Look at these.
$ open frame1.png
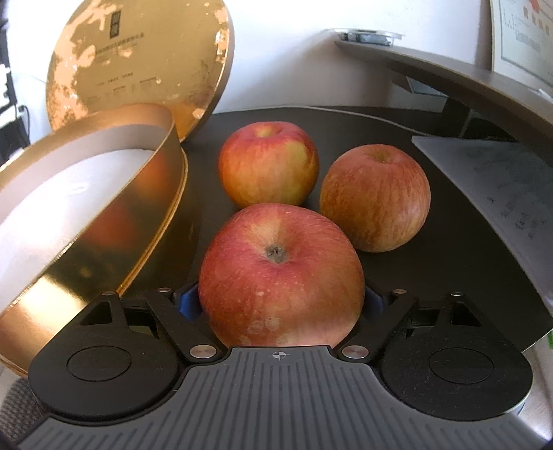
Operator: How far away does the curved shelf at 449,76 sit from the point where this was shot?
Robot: 12.7 cm
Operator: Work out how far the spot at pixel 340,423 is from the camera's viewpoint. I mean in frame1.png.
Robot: 3.5 cm
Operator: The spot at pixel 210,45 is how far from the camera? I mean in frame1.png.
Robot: 27.1 cm
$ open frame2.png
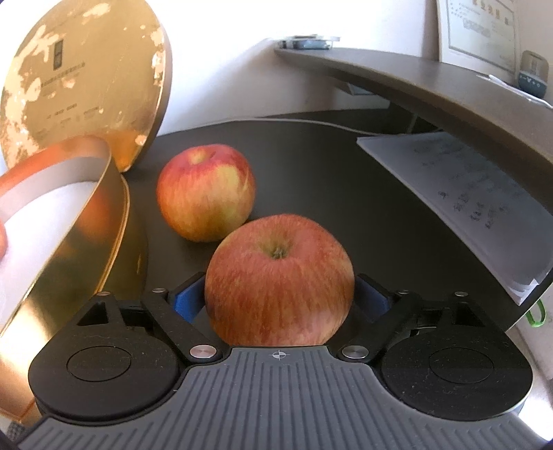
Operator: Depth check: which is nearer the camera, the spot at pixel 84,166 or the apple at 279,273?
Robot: The apple at 279,273
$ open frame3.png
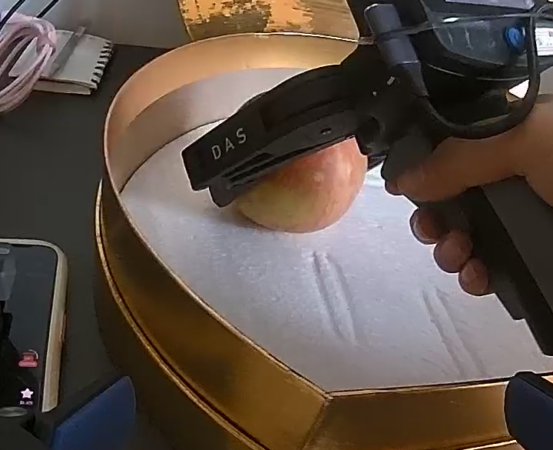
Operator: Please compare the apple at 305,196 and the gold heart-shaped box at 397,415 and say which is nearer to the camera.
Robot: The gold heart-shaped box
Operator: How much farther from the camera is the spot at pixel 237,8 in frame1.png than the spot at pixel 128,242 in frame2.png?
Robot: 15.3 cm
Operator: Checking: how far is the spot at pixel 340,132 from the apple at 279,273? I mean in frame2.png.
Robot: 34.4 cm
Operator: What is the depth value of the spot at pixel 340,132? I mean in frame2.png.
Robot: 38.7 cm
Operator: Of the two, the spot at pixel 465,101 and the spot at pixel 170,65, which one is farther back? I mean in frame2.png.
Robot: The spot at pixel 170,65
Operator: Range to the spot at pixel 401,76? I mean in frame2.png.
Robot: 13.1 cm
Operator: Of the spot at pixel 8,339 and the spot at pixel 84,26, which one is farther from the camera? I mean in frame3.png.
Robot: The spot at pixel 84,26
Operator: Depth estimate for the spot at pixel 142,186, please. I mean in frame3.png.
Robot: 34.0 cm
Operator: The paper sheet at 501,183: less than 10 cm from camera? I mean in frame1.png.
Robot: No
